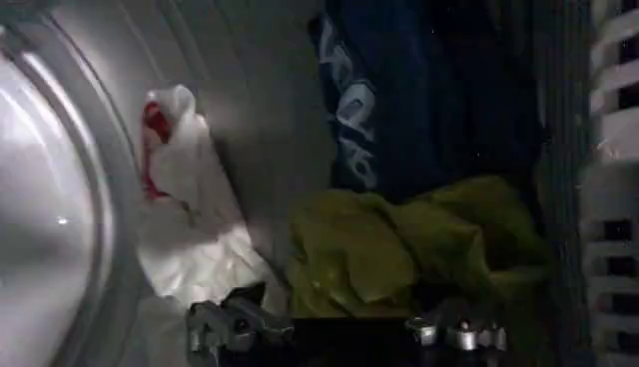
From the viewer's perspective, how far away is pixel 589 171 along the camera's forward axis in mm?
110

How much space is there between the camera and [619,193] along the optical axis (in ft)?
0.346

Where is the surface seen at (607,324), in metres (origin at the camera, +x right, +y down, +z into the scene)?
(0.095, 0.045, 0.109)

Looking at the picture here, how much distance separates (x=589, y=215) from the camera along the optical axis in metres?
0.113

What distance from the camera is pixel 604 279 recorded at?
0.361ft

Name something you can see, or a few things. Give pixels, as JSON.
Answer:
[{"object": "drum", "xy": [261, 101]}]

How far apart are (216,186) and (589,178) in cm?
26.3

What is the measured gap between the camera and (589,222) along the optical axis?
11.4 centimetres

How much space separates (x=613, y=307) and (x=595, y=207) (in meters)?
0.033

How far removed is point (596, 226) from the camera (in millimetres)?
112

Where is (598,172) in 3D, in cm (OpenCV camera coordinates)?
(9.3, -0.5, 10.9)

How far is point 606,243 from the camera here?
0.110 metres

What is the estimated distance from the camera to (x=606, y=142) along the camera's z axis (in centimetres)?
10.6
